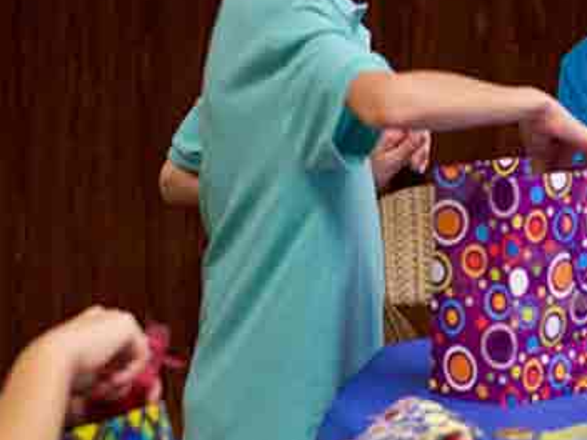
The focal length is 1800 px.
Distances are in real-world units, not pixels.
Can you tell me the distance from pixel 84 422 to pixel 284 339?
514 millimetres

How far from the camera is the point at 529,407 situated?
1.86 meters

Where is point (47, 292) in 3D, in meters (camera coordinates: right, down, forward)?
(-0.57, 0.17, 4.21)

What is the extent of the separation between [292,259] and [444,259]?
0.25 meters

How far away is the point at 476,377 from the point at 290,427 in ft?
0.92

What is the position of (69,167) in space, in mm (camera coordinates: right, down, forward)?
(-514, -121, 4165)

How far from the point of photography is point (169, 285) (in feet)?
13.7

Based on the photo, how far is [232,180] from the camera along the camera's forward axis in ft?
7.05

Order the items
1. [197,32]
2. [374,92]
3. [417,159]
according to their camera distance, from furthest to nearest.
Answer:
1. [197,32]
2. [417,159]
3. [374,92]

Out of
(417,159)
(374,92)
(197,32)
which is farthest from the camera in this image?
(197,32)

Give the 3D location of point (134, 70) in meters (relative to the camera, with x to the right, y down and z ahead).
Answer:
(-0.36, -0.34, 4.11)

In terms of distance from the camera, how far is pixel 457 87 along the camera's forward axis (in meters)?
1.84

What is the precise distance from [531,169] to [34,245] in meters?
2.37

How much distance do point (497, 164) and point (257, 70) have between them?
0.36 m

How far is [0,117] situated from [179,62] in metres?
0.43

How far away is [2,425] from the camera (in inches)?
56.3

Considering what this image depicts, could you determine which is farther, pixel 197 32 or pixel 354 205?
pixel 197 32

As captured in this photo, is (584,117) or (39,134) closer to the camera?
(584,117)

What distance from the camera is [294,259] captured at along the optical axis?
82.0 inches

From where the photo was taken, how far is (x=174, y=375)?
427cm

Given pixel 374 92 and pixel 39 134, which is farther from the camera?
pixel 39 134

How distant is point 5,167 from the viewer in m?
4.16

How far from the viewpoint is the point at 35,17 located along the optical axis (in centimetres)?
410
